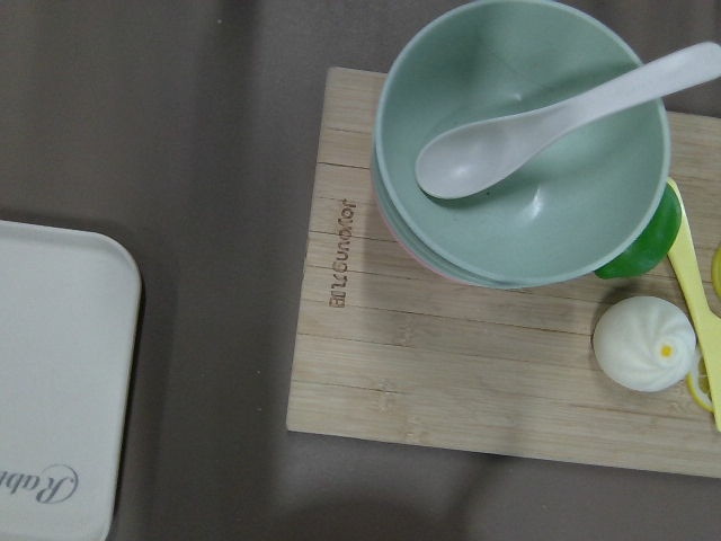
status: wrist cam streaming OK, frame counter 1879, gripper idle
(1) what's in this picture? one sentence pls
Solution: Stacked bowls with a white spoon on top sit on a wooden board alongside a white bun-shaped item and some green and yellow items, with a pale tray off to the left on a dark surface.
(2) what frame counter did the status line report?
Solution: The status line reported a frame counter of 1879.
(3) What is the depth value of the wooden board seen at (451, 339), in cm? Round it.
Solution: 34 cm.
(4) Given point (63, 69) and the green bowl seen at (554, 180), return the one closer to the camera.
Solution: The green bowl seen at (554, 180).
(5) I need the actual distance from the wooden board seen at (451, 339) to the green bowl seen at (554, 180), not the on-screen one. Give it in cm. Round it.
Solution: 12 cm.
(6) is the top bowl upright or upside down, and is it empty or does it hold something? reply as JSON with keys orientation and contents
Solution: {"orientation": "upright", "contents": "white spoon"}
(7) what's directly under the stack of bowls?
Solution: The stack of bowls is sitting on a wooden board.
